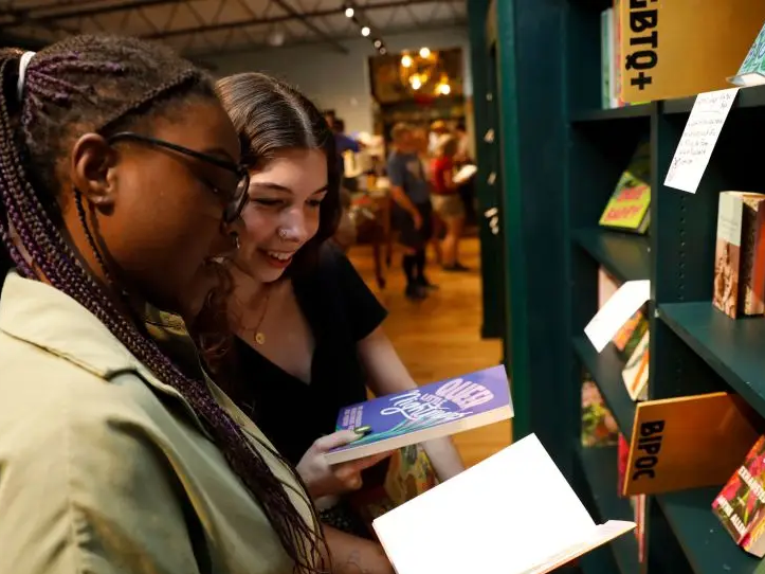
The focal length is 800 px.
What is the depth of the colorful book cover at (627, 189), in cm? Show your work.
Edge pixels: (648, 141), (605, 228)
Actual size ≈ 25.3 cm
Size in pixels = sqrt((648 - 605)^2 + (228 - 141)^2) = 97 px
Depth = focal length * actual size / size in pixels = 800 * 25.3 / 97 = 208.7 cm
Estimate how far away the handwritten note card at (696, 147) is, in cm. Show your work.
Edge pixels: (718, 90), (677, 189)
Actual size ≈ 14.8 cm
Size in pixels = sqrt((718 - 677)^2 + (189 - 90)^2) = 107 px
Depth = focal length * actual size / size in pixels = 800 * 14.8 / 107 = 110.7 cm
